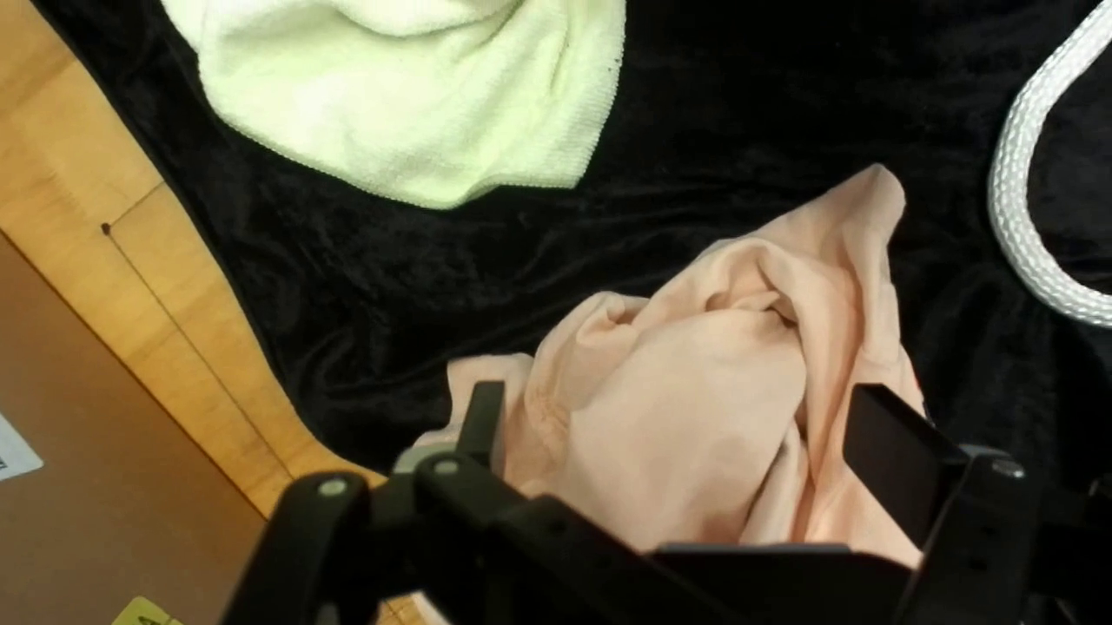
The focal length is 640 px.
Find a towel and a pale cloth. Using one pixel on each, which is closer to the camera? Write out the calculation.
Towel: pixel (438, 98), depth ≈ 28.8 cm
Pale cloth: pixel (678, 398), depth ≈ 22.7 cm
Comparison: 22.7 < 28.8
Closer: pale cloth
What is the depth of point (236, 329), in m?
0.32
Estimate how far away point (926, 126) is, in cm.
27.5
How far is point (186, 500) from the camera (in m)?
0.28
